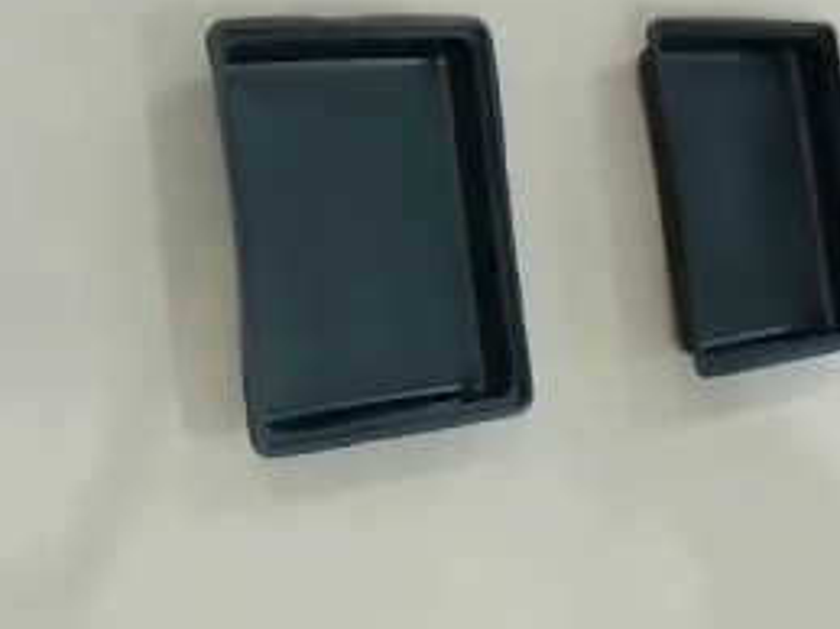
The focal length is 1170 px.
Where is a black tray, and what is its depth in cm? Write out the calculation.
Pixel: (364, 163)
Edges: (345, 20), (393, 432)
Size in pixels = √((393 - 345)² + (432 - 20)²) = 415 px
Physical size ≈ 18.8 cm
Depth = focal length × physical size / size in pixels = 1170 × 18.8 / 415 = 53.0 cm
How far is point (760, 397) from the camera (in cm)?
65.7
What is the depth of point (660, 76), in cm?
58.4
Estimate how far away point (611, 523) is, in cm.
61.4
